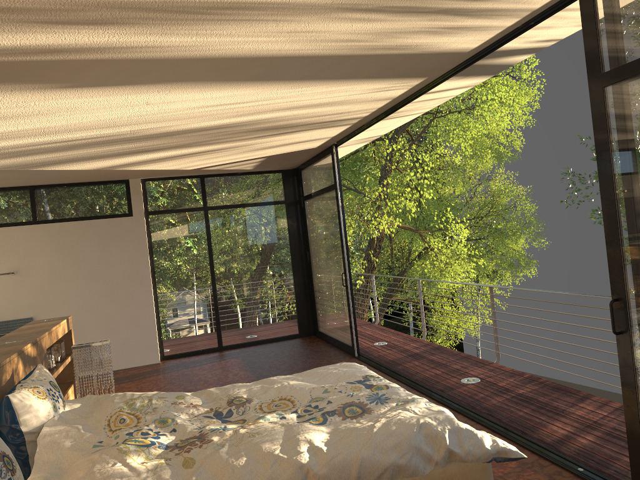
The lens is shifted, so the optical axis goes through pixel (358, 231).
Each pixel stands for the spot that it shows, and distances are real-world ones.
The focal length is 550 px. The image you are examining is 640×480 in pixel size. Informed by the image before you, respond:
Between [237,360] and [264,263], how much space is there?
1.58 meters

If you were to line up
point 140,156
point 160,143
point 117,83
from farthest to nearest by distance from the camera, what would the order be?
point 140,156
point 160,143
point 117,83

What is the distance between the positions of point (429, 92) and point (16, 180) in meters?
3.89

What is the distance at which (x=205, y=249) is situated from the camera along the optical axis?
774 centimetres

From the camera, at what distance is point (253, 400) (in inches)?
117

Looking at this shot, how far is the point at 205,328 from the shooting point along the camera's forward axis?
303 inches

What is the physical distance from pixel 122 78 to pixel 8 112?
513mm

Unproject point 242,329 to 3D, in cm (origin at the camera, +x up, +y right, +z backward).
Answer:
(-139, -166, -786)

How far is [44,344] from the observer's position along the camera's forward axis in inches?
150

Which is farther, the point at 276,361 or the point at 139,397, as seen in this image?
the point at 276,361

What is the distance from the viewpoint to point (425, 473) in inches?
86.0

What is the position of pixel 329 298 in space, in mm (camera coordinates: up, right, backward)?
(-871, -379, -7215)

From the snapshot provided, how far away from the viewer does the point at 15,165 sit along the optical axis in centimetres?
330

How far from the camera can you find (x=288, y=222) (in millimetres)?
8144

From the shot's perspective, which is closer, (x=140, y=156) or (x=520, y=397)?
(x=140, y=156)

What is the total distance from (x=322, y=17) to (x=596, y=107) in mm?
1368

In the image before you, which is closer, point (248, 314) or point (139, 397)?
point (139, 397)

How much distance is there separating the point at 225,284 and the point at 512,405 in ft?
15.6

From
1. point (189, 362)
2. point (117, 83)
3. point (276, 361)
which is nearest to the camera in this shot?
point (117, 83)

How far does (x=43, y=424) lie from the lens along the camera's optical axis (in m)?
2.62

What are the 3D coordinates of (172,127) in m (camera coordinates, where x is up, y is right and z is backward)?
(0.63, -1.13, -3.35)

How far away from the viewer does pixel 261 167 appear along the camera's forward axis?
6.88 meters

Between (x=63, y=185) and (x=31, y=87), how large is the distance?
5699 mm
